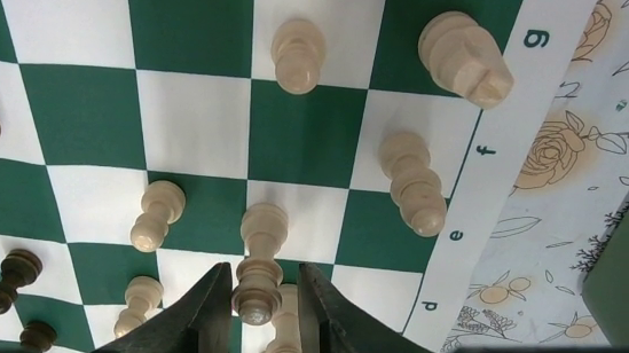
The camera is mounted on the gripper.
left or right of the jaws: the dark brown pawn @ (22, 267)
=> left
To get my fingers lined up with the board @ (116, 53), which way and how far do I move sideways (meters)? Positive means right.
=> -0.046
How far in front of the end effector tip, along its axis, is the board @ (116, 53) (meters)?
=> 0.049
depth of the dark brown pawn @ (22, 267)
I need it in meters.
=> 0.190
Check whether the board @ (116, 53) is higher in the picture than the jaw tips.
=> yes
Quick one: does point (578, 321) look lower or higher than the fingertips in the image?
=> lower
